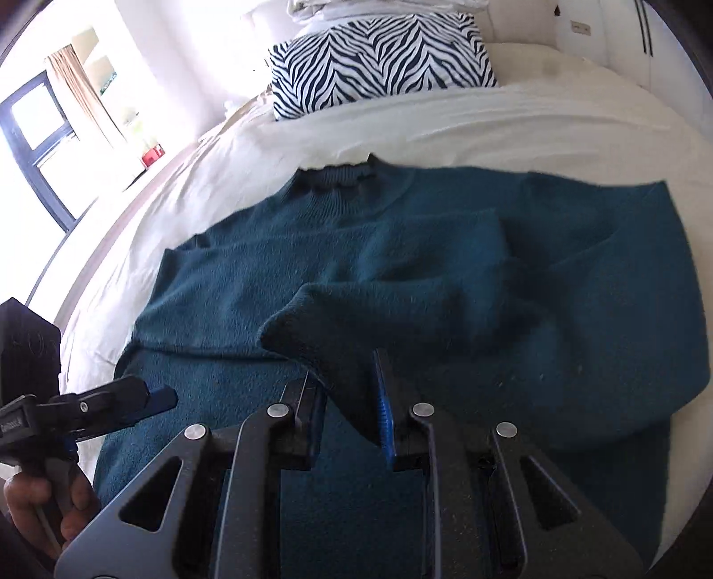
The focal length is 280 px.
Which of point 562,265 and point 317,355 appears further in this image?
point 562,265

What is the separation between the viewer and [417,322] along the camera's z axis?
0.462 feet

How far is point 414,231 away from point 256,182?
0.29 m

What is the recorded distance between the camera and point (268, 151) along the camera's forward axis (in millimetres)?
465

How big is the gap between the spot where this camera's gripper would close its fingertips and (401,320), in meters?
0.04

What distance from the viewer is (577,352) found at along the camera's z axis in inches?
4.12

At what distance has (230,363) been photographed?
0.19 metres

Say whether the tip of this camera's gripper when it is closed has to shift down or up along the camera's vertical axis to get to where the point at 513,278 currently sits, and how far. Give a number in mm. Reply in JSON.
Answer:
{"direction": "up", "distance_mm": 41}

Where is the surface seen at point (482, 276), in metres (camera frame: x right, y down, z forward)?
(0.076, -0.005, 0.144)

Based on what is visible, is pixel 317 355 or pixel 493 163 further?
pixel 493 163

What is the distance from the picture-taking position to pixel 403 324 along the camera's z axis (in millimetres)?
142

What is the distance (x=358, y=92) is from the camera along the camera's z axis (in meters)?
0.55

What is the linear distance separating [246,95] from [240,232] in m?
2.00

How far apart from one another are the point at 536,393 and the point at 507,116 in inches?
15.28

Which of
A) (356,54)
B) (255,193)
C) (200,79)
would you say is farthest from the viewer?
(200,79)

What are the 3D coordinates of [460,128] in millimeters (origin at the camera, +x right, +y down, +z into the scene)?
(152, -214, 308)

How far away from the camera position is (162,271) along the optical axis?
0.31 m

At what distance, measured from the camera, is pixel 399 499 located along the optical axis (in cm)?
10.3

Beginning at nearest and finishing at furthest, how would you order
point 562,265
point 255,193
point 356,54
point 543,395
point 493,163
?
point 543,395 → point 562,265 → point 493,163 → point 255,193 → point 356,54

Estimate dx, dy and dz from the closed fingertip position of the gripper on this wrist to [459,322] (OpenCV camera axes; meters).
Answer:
(0.057, -0.018, 0.006)

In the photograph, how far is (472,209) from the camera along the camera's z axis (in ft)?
0.67

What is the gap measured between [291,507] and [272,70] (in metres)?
0.91

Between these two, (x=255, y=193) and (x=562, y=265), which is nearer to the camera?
(x=562, y=265)

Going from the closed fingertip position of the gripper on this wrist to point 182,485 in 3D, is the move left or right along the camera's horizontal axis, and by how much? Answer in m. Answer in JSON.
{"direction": "left", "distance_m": 0.040}

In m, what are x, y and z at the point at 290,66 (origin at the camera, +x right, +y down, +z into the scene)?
(-0.157, -0.596, 0.563)

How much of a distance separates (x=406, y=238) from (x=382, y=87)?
1.820ft

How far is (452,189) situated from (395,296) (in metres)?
0.13
